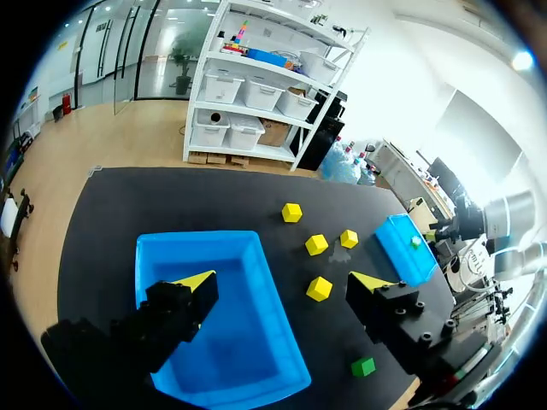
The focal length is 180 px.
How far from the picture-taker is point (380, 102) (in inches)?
83.28

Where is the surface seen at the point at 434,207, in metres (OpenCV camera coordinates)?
(2.431, -0.024, 2.099)

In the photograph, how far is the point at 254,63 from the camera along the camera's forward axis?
96.1 cm

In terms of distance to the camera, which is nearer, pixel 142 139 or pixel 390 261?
pixel 390 261

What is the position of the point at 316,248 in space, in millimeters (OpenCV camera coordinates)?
(68, 78, 340)

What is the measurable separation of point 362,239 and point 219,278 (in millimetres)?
381

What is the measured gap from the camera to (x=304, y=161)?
190.5 cm

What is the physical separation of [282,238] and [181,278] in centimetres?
20.4

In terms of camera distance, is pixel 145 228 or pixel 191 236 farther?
pixel 145 228

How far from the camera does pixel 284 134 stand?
1.676 m

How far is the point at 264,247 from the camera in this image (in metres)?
0.327

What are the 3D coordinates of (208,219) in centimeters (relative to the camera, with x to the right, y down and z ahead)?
(-13.7, 2.1, 31.6)

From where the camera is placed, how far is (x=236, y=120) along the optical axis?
1385 millimetres

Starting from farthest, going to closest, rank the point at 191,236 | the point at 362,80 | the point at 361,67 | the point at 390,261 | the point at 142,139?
the point at 362,80, the point at 361,67, the point at 142,139, the point at 390,261, the point at 191,236

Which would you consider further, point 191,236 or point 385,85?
point 385,85

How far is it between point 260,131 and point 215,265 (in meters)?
1.382

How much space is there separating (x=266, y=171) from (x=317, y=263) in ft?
4.764

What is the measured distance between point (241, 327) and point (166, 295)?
0.203m

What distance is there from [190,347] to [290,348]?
0.442 ft

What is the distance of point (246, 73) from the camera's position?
4.273 feet

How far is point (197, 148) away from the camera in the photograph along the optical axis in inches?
52.43

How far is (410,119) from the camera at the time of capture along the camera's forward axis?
2395 millimetres

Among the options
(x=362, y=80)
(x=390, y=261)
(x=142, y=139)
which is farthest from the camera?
(x=362, y=80)
